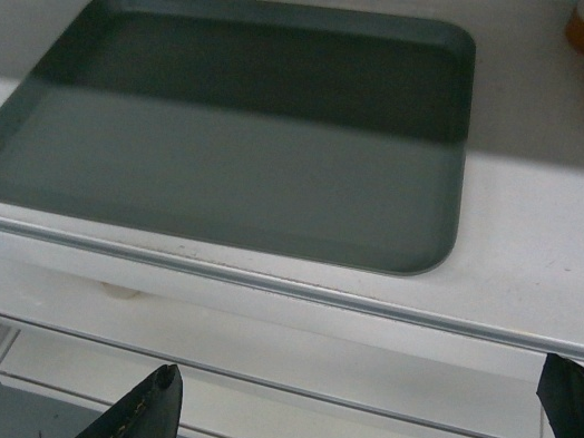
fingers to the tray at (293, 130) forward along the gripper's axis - 26.6cm
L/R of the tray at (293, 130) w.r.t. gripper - left
